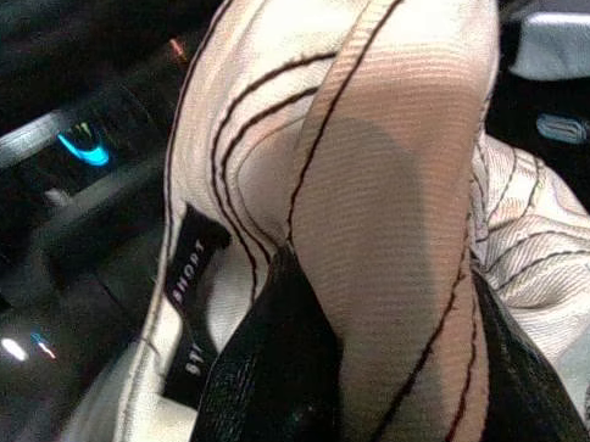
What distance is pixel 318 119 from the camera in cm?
6.2

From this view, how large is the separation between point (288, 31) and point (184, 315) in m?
0.076

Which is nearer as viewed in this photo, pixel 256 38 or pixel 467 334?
pixel 467 334

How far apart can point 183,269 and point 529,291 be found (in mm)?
81

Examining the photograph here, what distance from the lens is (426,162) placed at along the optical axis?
57 millimetres

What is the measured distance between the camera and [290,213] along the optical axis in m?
0.069

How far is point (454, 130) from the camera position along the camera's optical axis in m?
0.059

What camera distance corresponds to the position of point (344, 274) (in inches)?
2.43

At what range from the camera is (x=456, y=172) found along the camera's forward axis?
59 mm

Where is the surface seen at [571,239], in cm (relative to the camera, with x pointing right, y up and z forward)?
(6.3, -0.4, 10.9)

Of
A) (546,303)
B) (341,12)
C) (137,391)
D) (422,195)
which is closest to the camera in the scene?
(422,195)

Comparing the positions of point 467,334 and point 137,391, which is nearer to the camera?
point 467,334

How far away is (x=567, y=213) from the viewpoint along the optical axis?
0.387ft

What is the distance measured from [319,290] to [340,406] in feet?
0.047

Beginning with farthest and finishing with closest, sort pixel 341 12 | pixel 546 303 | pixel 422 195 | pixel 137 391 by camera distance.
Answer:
1. pixel 137 391
2. pixel 546 303
3. pixel 341 12
4. pixel 422 195

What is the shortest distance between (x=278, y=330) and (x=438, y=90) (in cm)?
3.6

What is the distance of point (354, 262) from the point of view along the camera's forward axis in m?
0.061

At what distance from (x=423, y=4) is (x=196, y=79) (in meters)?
0.064

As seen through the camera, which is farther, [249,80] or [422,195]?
[249,80]

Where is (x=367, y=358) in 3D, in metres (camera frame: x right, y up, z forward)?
(0.009, -0.016, 0.060)

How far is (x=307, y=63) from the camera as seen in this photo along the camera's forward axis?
7.9cm

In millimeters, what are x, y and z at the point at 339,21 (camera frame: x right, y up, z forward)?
(7, 32, 78)
